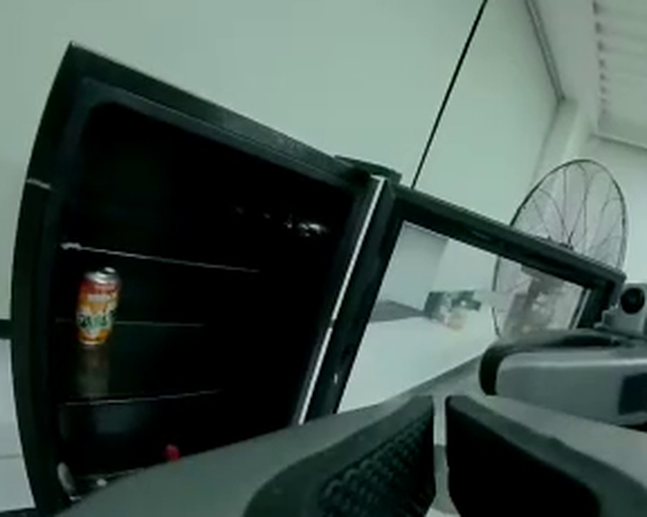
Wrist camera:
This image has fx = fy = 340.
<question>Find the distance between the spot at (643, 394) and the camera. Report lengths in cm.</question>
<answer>Roughly 10.6 centimeters.</answer>
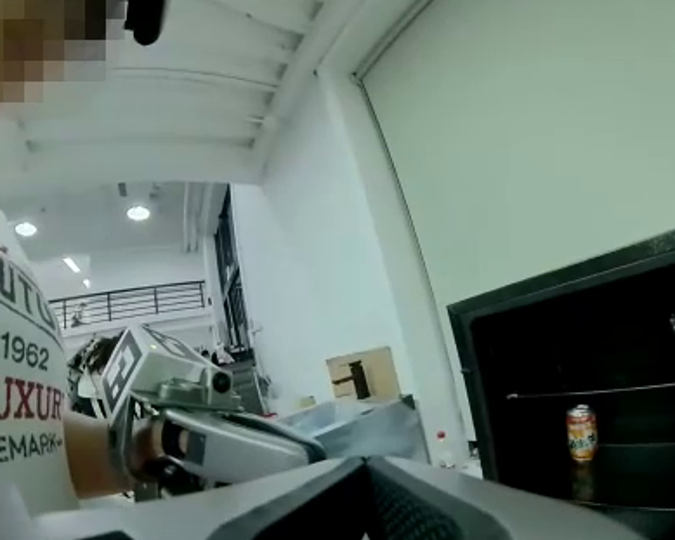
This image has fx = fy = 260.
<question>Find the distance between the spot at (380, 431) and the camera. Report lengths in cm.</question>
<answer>Roughly 71.3 centimeters.</answer>
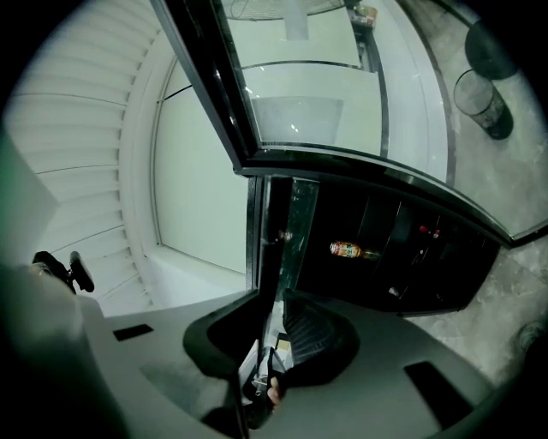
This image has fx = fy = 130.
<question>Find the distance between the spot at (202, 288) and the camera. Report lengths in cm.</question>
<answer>Roughly 94.9 centimeters.</answer>
